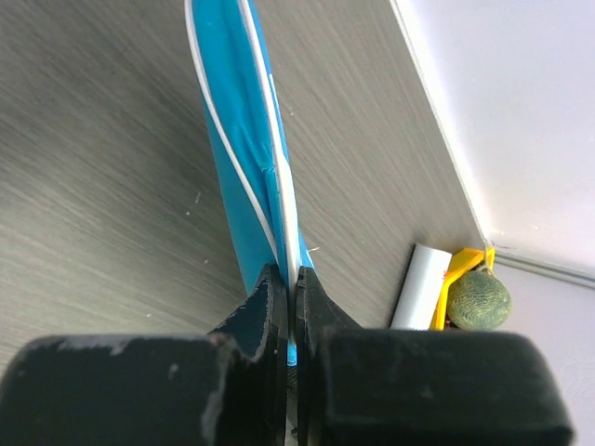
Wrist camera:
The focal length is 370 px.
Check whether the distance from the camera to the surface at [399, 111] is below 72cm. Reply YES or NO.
YES
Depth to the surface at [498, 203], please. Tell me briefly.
That's 81.2cm.
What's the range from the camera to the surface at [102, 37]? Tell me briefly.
Around 26.6cm.
